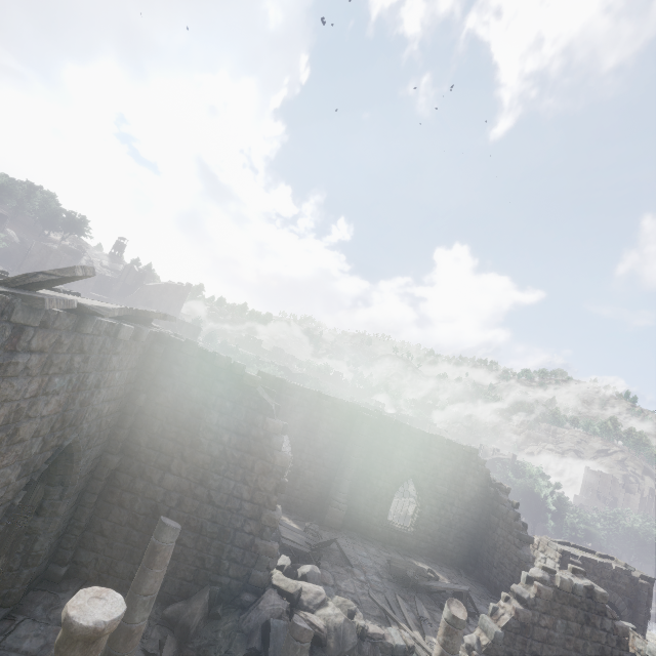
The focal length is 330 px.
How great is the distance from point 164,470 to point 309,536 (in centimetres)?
926

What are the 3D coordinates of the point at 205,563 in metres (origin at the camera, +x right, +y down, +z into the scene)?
(-3.52, 6.76, 9.42)

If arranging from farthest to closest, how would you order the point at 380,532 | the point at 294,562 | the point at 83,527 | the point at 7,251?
the point at 7,251
the point at 380,532
the point at 294,562
the point at 83,527

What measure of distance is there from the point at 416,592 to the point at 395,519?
28837 mm

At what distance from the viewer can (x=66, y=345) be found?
19.8ft

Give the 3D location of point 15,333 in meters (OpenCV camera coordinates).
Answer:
(-4.61, 0.08, 4.84)

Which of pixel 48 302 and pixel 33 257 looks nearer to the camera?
pixel 48 302

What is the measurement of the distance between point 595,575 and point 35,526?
28340 millimetres

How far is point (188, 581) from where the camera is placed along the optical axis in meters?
9.30

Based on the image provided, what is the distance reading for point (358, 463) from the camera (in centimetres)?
1953

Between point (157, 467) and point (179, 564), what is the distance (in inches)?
108

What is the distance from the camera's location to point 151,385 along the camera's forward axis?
9945 mm

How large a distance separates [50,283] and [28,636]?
775 centimetres

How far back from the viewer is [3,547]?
24.1 feet

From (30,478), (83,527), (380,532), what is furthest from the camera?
(380,532)

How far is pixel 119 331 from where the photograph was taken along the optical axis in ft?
24.8

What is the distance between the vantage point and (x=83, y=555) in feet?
29.4

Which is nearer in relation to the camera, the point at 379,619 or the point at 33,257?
the point at 379,619

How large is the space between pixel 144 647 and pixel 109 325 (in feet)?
25.0

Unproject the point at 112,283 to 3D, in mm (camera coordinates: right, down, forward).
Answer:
(-50364, -10408, 76562)

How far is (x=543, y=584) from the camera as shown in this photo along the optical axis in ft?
35.4

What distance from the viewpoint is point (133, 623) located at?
255 inches

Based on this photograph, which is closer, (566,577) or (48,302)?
(48,302)
